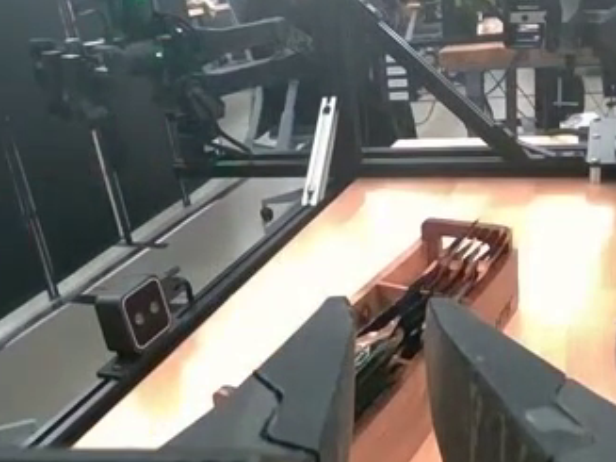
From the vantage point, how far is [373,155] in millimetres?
810

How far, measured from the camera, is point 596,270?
489mm

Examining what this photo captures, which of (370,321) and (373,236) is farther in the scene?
(373,236)

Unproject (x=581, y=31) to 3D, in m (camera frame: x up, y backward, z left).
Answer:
(0.170, -0.514, -0.233)

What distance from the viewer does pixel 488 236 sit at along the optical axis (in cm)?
43.6

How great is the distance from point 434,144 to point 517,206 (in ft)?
0.655

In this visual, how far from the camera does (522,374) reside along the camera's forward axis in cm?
7.9

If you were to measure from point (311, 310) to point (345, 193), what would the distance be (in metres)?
0.284

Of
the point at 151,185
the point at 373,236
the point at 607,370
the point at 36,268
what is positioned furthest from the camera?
the point at 151,185

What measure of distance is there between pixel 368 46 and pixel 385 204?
0.206 metres

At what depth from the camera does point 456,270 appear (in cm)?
40.3

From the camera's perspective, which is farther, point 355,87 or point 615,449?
point 355,87

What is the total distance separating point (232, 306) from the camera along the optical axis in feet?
1.724

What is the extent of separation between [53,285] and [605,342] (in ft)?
7.924

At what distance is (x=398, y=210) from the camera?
68.2cm

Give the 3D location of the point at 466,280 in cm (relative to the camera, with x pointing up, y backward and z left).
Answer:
(-3.3, -40.2, -10.5)

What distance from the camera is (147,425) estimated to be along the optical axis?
0.384 m

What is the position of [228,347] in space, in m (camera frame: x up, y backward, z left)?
(-0.088, -0.462, 0.059)

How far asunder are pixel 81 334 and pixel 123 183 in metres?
2.454

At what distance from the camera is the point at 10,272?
2320mm

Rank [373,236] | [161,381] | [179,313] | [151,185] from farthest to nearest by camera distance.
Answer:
[151,185]
[373,236]
[179,313]
[161,381]

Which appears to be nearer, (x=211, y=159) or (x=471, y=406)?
(x=471, y=406)

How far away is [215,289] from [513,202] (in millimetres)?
331
